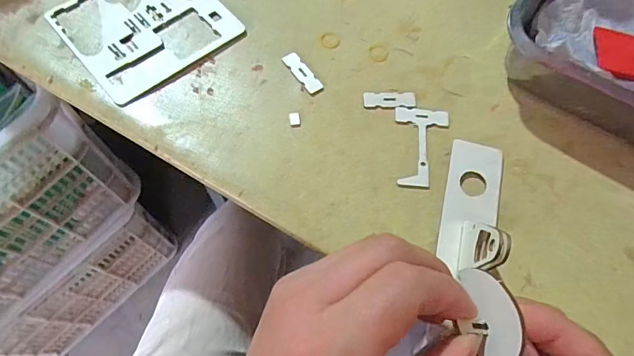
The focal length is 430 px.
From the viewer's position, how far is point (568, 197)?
37.8 centimetres

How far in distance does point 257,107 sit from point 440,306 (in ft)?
0.911

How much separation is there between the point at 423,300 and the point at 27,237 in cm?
67.6

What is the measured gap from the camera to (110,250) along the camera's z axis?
33.27 inches

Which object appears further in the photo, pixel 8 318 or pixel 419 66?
pixel 8 318

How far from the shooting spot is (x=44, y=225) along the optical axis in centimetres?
65.9

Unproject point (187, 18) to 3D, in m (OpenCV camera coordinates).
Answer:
(-0.131, -0.162, 0.437)

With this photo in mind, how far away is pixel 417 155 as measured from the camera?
1.266 ft

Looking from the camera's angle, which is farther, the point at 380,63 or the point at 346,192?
the point at 380,63

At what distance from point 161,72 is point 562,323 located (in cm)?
37.4

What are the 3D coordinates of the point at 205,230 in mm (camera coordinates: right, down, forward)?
(-153, 73, 592)

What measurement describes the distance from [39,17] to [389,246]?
17.25 inches

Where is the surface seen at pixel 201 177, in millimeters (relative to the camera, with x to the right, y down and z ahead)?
(-99, 0, 369)

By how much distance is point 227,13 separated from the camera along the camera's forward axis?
43.9cm

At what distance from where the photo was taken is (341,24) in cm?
44.5

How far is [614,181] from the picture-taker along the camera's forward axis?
389 mm

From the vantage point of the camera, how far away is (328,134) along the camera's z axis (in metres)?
0.391

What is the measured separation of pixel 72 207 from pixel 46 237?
0.195ft

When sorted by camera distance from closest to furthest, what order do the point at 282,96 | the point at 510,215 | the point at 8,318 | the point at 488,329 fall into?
1. the point at 488,329
2. the point at 510,215
3. the point at 282,96
4. the point at 8,318

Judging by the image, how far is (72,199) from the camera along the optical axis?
2.214ft

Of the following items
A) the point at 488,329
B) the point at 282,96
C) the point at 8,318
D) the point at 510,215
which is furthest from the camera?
the point at 8,318

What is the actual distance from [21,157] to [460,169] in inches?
20.95

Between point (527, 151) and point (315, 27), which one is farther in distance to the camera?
point (315, 27)
